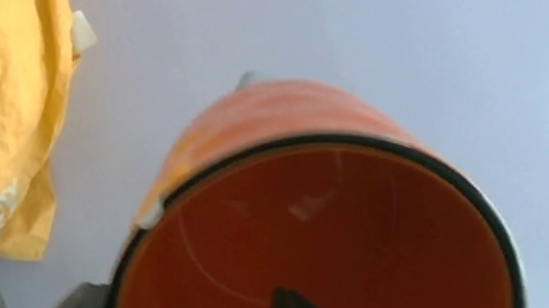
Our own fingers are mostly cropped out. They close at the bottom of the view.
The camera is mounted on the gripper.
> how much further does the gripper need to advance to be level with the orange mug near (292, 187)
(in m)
About 0.050 metres, forward only.
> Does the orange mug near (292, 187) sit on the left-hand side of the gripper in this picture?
no
